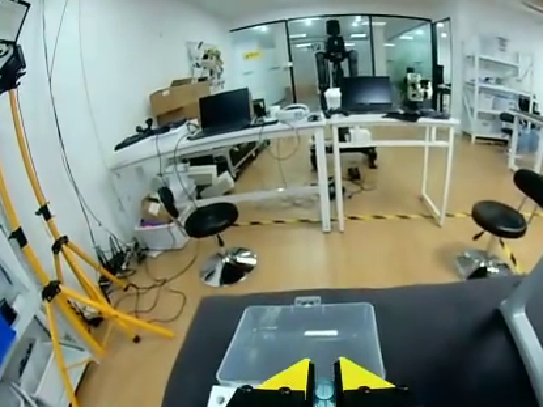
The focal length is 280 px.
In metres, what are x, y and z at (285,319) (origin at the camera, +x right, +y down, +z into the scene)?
(0.013, 0.118, 0.266)

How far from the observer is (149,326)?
119.5 centimetres

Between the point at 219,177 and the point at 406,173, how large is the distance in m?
1.85

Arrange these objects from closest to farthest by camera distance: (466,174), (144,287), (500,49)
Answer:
(144,287) → (466,174) → (500,49)

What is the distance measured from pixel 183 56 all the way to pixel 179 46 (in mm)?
173

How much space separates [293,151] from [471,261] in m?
2.76

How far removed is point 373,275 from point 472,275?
1.828 feet

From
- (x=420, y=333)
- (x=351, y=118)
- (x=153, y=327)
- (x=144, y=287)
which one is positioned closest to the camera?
(x=420, y=333)

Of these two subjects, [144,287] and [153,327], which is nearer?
[153,327]

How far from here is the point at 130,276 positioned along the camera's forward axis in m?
1.85

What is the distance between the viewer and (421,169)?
8.509ft

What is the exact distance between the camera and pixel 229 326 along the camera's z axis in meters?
0.31

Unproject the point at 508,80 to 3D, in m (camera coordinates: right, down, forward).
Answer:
(3.553, -2.275, 2.947)

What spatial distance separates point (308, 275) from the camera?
58.91 inches

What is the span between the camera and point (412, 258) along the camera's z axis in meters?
1.43

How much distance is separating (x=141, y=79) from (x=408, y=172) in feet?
9.58

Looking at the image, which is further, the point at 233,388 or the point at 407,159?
the point at 407,159

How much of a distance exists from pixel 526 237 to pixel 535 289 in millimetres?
1909

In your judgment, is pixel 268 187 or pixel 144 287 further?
pixel 268 187

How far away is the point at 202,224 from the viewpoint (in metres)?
1.48

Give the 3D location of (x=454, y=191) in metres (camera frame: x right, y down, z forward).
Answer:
(1.589, -0.169, 2.077)

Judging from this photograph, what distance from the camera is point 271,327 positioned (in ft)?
0.88

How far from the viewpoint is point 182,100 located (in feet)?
8.98
